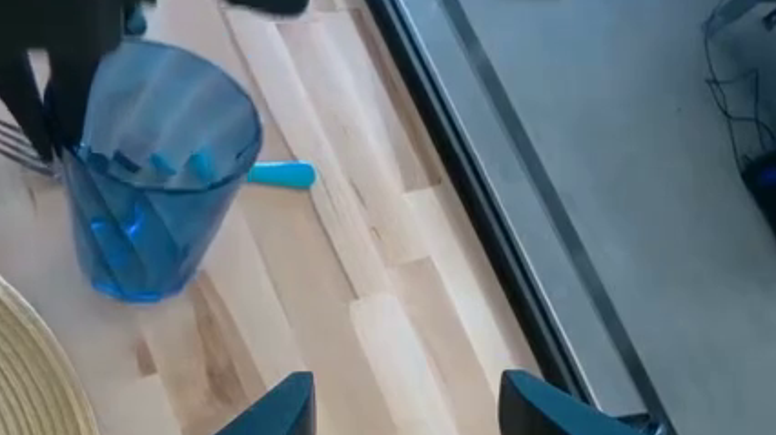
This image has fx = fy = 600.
**Question:** In the gripper's camera frame: up or down to point at the blue cup?
**Answer:** up

